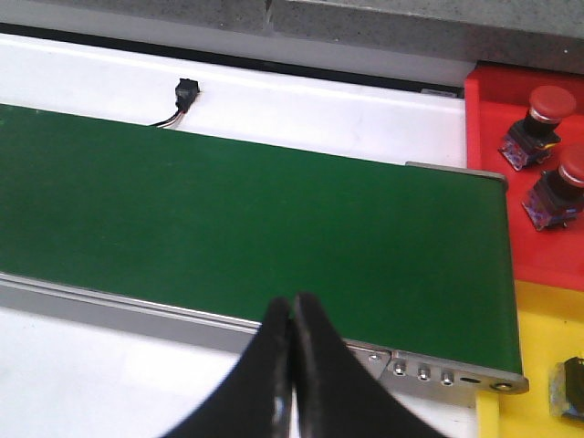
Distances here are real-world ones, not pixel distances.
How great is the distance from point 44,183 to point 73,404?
0.163 m

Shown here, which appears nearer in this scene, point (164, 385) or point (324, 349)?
point (324, 349)

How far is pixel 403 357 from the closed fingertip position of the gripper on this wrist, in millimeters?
176

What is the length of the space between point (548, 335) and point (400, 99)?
27.8cm

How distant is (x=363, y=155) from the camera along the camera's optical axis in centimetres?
45.3

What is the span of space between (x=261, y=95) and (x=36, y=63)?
0.268m

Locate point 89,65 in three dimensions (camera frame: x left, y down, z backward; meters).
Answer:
(0.239, -0.167, -0.523)

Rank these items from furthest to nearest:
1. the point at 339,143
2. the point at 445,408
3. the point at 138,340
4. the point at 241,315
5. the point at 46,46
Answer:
the point at 46,46 → the point at 339,143 → the point at 138,340 → the point at 445,408 → the point at 241,315

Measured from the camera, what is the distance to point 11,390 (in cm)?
32.3

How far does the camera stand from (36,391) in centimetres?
32.3

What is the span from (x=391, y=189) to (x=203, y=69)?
294mm

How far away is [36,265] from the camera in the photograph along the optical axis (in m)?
0.304

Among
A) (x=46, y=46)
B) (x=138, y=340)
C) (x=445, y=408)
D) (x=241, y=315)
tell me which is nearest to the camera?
(x=241, y=315)

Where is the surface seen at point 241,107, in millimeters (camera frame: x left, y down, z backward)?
(59, -112, -489)

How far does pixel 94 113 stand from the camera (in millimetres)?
479

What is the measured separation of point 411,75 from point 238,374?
1.568ft

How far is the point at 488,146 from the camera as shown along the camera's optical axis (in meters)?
0.458

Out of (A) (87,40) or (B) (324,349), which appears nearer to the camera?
(B) (324,349)

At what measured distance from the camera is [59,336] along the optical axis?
0.346 metres

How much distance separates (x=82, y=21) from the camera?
54.3 centimetres

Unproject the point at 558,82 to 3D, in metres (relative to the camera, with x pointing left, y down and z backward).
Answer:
(-0.268, -0.129, -0.457)

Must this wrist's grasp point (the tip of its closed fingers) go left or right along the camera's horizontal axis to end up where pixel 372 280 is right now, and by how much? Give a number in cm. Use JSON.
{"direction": "right", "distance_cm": 5.1}

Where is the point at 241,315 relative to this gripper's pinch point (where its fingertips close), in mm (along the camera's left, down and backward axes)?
(35, 36, -168)

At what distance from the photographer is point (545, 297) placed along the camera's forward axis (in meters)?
0.343

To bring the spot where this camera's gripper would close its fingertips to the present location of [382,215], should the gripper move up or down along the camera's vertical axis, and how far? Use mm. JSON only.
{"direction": "up", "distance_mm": 27}
